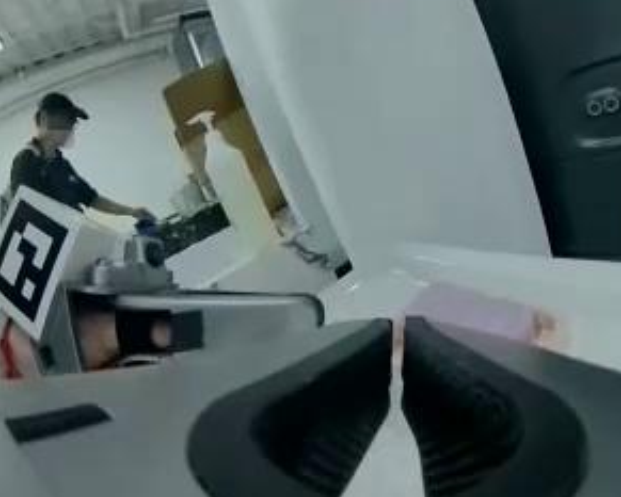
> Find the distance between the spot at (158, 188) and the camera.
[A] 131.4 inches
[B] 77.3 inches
A
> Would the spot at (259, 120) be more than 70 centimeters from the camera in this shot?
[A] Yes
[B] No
A
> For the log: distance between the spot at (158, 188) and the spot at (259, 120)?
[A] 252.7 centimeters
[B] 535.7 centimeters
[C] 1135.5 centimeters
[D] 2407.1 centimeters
A
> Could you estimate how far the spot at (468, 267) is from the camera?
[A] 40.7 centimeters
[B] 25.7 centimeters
B
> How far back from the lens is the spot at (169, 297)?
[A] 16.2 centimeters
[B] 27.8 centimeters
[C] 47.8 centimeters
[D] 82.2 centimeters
A
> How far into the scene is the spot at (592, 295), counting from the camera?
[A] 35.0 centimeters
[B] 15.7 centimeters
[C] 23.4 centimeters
B
